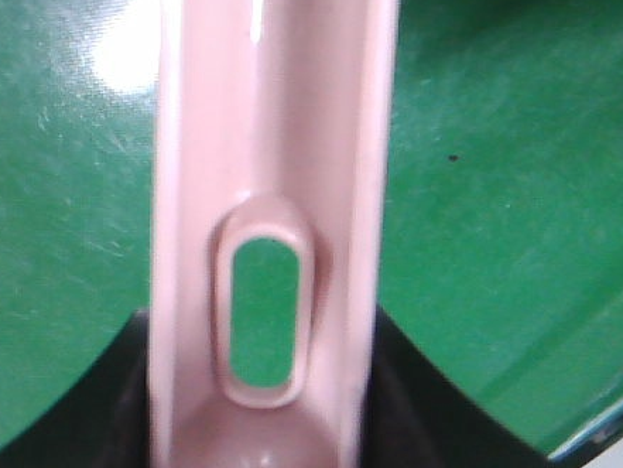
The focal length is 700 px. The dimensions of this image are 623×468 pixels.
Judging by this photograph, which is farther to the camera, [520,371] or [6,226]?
[520,371]

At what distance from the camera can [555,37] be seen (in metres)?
0.179

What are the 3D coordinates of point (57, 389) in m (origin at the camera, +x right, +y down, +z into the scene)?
(-0.101, 0.062, 0.277)

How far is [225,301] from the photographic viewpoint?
0.116 m

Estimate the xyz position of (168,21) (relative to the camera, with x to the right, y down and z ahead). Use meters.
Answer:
(-0.020, -0.030, 0.097)

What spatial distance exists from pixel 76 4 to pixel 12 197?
0.073m

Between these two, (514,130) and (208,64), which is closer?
(208,64)

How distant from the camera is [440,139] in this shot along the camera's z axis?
7.81 inches

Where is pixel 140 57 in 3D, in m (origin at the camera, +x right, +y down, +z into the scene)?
(-0.048, -0.050, 0.192)

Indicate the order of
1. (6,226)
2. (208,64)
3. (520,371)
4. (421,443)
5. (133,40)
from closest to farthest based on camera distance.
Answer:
(421,443)
(208,64)
(133,40)
(6,226)
(520,371)

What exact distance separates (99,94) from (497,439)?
15.8 centimetres

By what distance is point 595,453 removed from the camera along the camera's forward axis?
263mm

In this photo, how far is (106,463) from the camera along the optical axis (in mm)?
73

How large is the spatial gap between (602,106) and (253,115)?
0.375 feet

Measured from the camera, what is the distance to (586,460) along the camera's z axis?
0.265 m

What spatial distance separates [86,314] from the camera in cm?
25.1

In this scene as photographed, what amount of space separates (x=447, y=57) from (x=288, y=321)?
0.308ft

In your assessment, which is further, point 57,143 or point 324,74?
point 57,143

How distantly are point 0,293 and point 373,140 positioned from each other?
194 mm

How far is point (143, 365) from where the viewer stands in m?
0.094

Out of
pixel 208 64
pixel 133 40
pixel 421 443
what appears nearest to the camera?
pixel 421 443

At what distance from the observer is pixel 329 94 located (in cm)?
10.8

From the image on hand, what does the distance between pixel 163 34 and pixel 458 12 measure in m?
0.102
